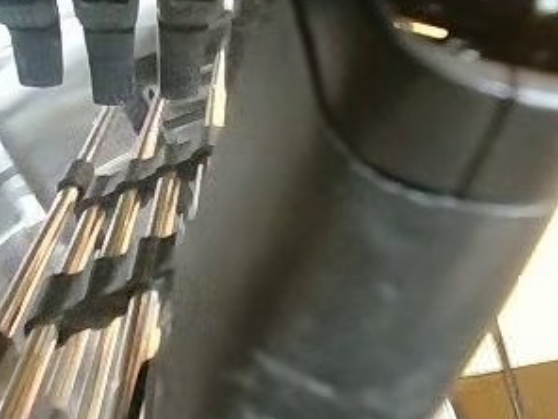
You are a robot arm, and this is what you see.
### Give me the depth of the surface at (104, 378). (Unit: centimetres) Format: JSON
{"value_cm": 12.4}

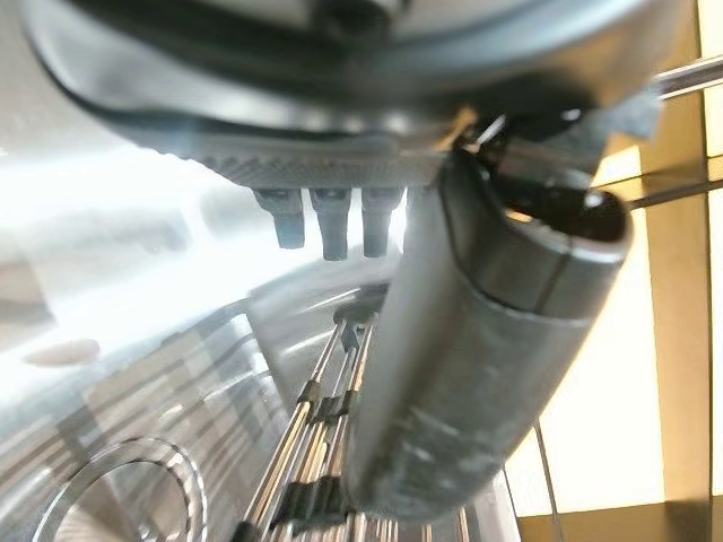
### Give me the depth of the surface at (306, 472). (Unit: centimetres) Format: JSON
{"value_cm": 10.6}

